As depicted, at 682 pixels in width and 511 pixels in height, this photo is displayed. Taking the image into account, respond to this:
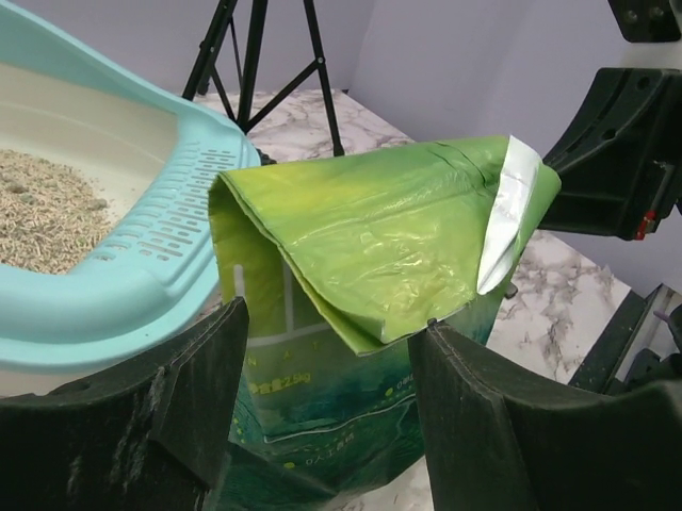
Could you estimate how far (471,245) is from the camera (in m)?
0.141

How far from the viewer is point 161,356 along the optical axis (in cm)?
9.5

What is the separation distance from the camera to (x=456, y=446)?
0.087 m

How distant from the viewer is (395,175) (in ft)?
0.492

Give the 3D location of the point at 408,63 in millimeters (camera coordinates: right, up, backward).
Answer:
(134, 408, -858)

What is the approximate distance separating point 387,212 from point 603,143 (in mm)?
187

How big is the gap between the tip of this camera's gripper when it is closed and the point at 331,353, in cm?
2.8

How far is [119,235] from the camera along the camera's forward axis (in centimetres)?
28.6

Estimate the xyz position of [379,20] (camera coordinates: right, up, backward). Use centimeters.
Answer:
(7.6, 50.7, -87.5)

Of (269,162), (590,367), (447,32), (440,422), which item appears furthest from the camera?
(447,32)

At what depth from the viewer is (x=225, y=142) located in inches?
15.81

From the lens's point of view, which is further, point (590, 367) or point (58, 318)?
point (590, 367)

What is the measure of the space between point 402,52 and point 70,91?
2.115 ft

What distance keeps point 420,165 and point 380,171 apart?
0.64 inches

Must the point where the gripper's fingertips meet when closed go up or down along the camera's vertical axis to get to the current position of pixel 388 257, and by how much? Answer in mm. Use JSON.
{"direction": "up", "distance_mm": 20}

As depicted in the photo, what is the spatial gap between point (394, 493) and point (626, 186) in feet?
0.872

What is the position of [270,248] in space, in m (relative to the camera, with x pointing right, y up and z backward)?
(-0.027, 0.004, -0.151)

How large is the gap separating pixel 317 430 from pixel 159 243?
175 mm

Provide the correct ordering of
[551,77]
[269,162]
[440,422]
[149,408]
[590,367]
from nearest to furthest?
1. [149,408]
2. [440,422]
3. [590,367]
4. [269,162]
5. [551,77]

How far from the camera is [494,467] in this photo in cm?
6.5

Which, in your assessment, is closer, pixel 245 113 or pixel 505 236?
pixel 505 236

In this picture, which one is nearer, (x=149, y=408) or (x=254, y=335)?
(x=149, y=408)

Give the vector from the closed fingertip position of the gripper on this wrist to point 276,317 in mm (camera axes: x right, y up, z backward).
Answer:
(-19, -3, -7)

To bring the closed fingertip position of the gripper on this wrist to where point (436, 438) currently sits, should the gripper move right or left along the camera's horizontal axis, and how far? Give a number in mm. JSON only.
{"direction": "right", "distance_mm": 30}

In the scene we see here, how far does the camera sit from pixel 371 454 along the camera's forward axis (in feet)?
0.705

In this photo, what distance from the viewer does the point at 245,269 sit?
0.490ft

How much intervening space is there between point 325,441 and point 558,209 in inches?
8.01
